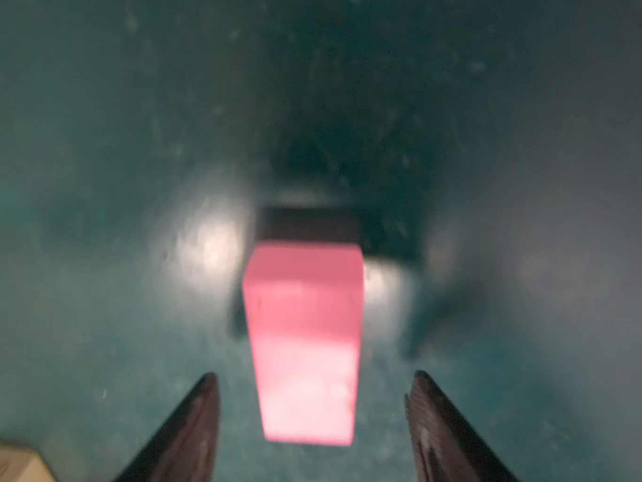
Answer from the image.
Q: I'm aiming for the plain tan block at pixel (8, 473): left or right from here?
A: Hmm, left.
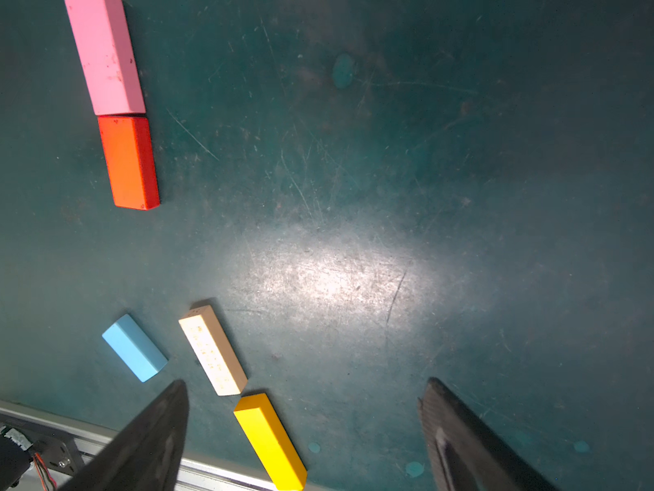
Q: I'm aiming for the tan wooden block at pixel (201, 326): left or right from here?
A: Hmm, left.
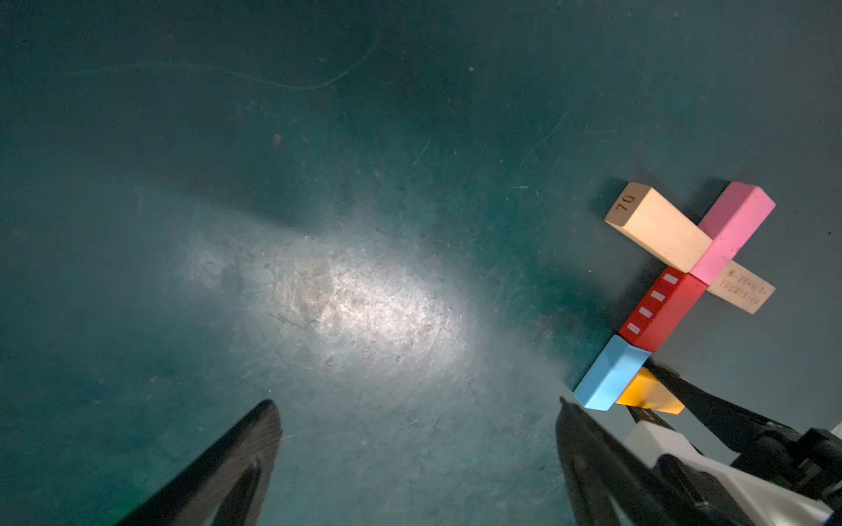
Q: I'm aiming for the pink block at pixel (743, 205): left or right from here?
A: Hmm, right.
